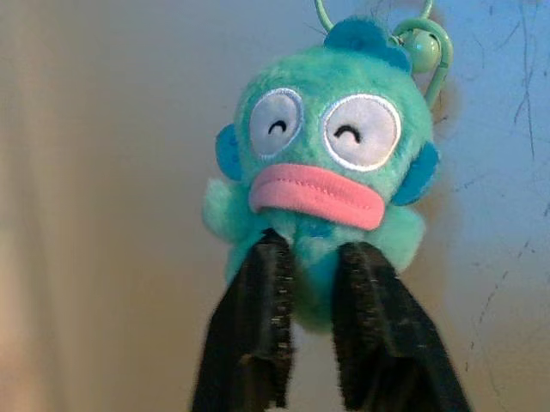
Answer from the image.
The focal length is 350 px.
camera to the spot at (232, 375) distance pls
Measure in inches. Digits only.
2.5
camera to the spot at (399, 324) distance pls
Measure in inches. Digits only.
2.8
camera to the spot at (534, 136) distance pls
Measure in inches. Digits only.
4.7
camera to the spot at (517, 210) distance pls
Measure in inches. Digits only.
4.9
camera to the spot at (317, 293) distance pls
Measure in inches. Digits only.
3.7
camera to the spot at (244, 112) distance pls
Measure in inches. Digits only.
4.3
